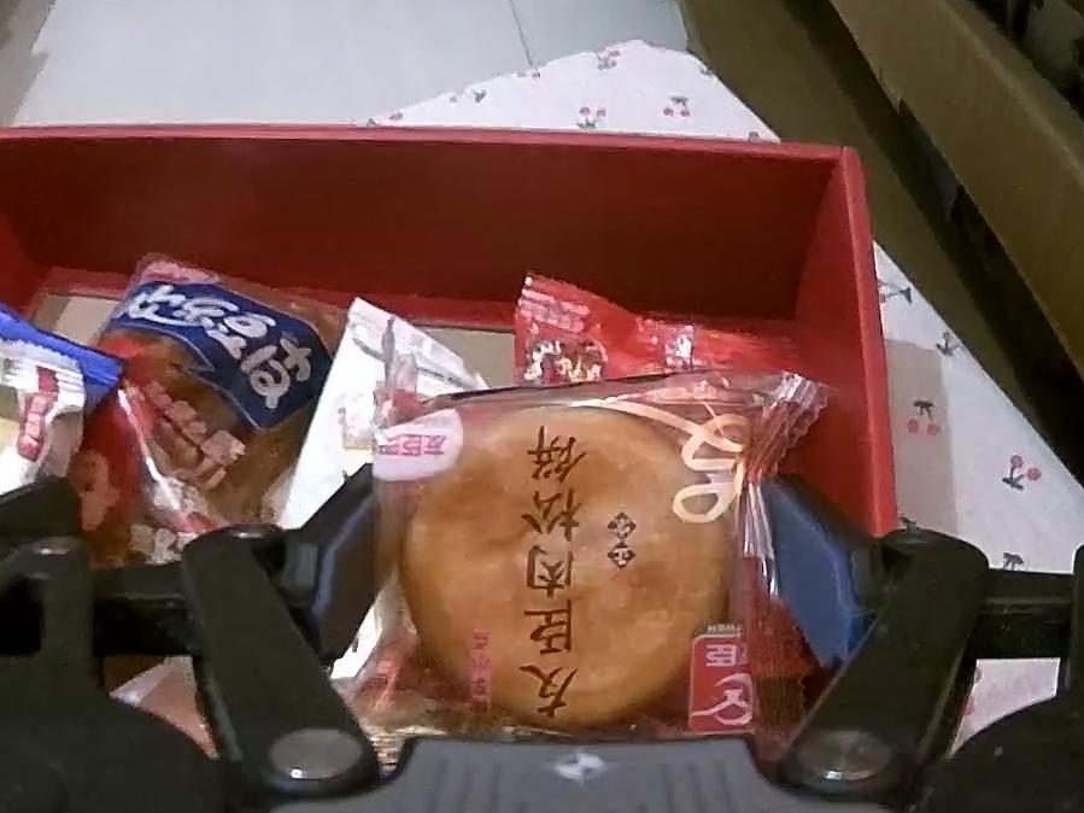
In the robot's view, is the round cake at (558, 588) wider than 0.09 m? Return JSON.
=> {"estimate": false}
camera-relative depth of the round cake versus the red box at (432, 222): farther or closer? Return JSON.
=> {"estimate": "closer"}
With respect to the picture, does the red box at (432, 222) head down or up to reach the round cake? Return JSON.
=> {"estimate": "down"}
